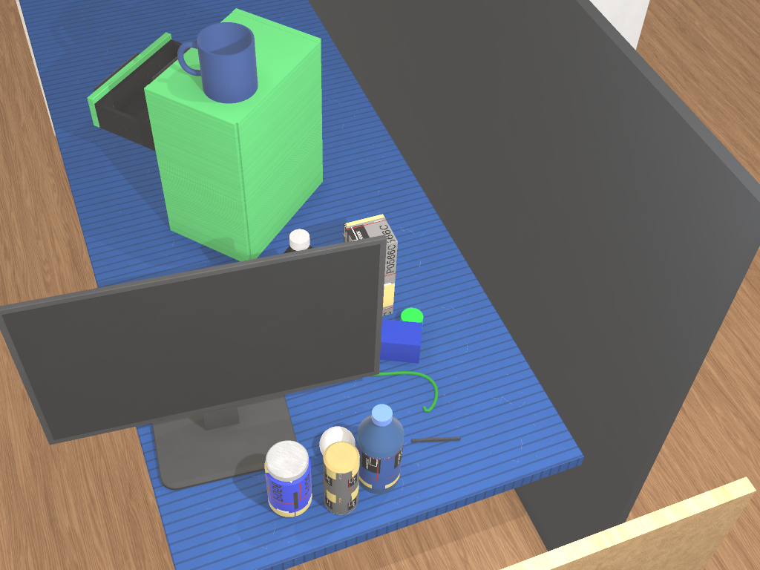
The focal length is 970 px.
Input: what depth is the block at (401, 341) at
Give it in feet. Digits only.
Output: 5.4
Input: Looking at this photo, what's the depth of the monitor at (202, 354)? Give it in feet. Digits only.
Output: 4.6
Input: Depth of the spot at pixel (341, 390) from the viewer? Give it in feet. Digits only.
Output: 5.4
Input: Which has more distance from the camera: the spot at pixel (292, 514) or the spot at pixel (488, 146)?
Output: spot at pixel (488, 146)
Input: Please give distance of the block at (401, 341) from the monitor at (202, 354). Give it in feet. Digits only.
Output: 1.3
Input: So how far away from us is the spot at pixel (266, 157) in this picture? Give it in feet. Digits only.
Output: 5.6
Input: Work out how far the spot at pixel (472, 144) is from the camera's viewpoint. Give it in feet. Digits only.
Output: 6.6
